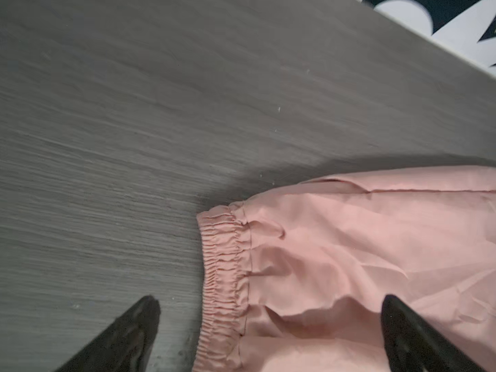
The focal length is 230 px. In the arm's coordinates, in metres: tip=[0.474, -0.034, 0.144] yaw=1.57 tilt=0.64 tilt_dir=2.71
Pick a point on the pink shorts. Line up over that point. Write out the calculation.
Pink shorts: at (436, 236)
Going straight down, the gripper lands at: (227, 258)
Error right in the image ≈ 0.251 m
Error up in the image ≈ 0.006 m
Image right, in the arm's axes = (cos(yaw), sin(yaw)) = (cos(1.57), sin(1.57)) = (0.001, 1.000)
Image up, in the arm's axes = (-sin(yaw), cos(yaw)) = (-1.000, 0.001)
Move = error right × image right + error up × image up = 0.251 × (0.001, 1.000) + 0.006 × (-1.000, 0.001) = (-0.006, 0.251) m
Target = tip + move = (0.474, -0.034) + (-0.006, 0.251) = (0.468, 0.217) m
Distance to move = √((-0.006)² + 0.251²) = 0.251 m
Lined up already (within 0.02 m)? 0.251 ≥ 0.02, so no
